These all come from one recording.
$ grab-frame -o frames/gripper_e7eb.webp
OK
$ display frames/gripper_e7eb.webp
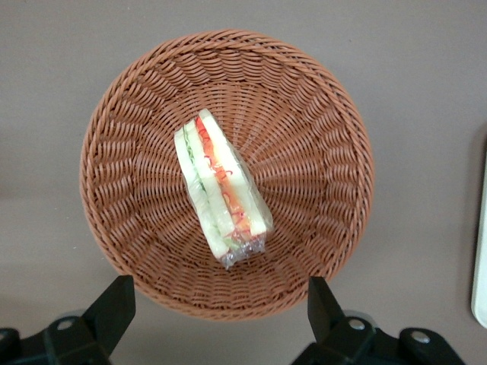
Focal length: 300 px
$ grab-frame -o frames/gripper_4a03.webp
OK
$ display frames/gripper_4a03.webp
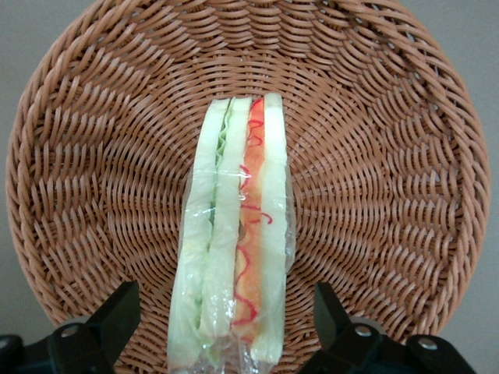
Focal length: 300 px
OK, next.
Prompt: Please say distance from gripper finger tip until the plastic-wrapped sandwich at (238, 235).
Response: approx. 1.6 inches

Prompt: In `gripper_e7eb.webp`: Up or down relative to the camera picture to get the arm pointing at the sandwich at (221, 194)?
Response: up

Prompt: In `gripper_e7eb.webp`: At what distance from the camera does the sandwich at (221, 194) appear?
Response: approx. 9.6 inches

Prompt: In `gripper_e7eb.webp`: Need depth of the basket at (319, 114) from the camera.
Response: approx. 11.9 inches

